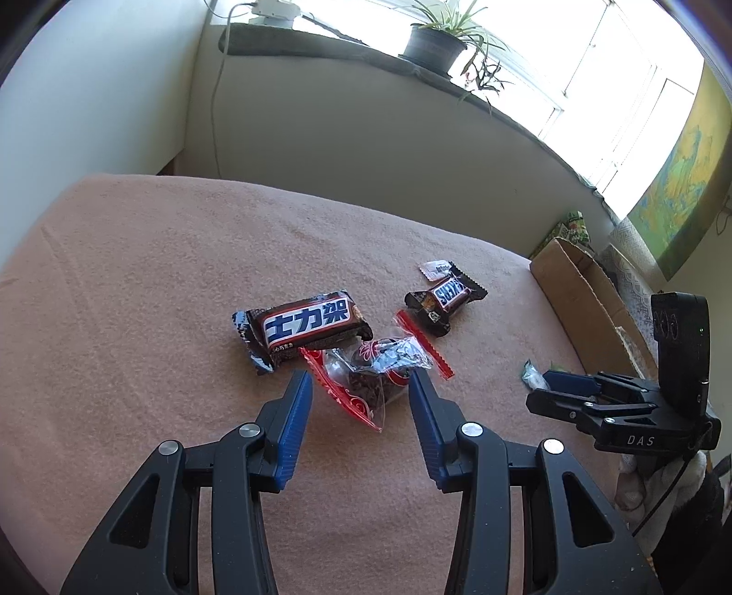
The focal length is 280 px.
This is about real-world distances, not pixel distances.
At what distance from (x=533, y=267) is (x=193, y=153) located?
72.8 centimetres

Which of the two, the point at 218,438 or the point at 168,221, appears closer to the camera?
the point at 218,438

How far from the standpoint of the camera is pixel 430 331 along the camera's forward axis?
0.20 metres

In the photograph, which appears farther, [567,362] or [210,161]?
[210,161]

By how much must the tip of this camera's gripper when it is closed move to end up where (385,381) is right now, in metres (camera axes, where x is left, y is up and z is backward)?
(-0.012, -0.002, -0.002)

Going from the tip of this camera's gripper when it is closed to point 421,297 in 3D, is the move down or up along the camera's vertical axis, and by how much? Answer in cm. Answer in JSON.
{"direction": "up", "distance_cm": 4.0}

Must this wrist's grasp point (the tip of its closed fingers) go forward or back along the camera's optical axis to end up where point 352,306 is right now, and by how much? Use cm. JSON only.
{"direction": "forward", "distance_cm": 3.8}

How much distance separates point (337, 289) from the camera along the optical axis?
0.20 meters

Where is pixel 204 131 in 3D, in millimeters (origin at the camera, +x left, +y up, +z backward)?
(354, 392, -478)

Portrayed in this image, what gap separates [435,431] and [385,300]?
0.446 ft

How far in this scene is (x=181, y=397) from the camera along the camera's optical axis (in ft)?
0.38

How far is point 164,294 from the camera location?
145mm

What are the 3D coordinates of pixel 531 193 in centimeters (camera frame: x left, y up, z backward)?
(-53.8, 34.9, -71.8)

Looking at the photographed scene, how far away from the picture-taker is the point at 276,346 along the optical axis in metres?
0.14

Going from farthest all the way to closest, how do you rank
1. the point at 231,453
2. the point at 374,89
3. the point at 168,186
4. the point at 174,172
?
the point at 174,172
the point at 374,89
the point at 168,186
the point at 231,453

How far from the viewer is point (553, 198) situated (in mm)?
732

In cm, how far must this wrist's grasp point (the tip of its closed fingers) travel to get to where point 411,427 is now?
5.0

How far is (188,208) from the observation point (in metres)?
0.20

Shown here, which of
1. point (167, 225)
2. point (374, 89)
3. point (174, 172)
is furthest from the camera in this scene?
point (174, 172)

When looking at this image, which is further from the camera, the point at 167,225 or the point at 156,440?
the point at 167,225

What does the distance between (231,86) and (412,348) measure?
24.60 inches

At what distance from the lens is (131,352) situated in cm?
11.5

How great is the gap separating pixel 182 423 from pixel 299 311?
0.09 m

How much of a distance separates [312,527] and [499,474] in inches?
3.55

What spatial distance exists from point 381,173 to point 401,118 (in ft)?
0.50

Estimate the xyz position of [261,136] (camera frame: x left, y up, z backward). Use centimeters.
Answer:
(22.1, 37.3, -51.7)

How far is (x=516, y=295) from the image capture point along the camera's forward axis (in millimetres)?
287
